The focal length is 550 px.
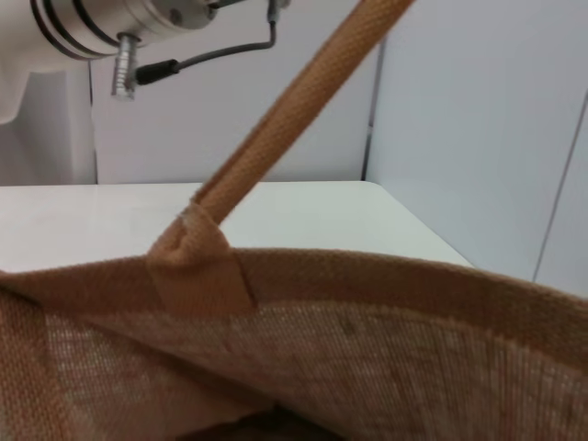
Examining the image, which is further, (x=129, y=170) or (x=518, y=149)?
(x=129, y=170)

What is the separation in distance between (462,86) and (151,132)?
0.403 metres

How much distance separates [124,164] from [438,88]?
0.422 m

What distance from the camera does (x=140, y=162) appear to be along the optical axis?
0.764 meters

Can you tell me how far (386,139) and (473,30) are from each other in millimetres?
232

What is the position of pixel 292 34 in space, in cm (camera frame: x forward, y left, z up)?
(75.3, 0.9, 25.2)

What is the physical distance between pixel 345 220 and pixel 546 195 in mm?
250

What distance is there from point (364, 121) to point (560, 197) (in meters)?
0.405

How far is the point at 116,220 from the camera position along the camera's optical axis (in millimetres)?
635

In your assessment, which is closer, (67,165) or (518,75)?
(518,75)

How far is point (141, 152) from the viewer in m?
0.758

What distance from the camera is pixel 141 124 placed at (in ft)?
2.436

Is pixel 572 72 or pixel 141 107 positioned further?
pixel 141 107

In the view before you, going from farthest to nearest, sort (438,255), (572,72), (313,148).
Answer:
1. (313,148)
2. (438,255)
3. (572,72)

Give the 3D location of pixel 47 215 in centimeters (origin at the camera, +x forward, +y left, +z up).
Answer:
(63.2, 28.4, 0.7)

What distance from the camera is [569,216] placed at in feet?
1.560

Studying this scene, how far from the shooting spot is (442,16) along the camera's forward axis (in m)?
0.660

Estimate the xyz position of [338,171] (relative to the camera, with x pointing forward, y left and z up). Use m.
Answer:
(0.870, -0.061, 0.079)

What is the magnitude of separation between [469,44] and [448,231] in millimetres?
209

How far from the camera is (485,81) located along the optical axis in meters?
0.583

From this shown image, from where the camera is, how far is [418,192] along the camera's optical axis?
720mm

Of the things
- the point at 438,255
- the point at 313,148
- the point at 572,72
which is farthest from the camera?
the point at 313,148

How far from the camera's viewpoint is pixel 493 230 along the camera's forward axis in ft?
1.874
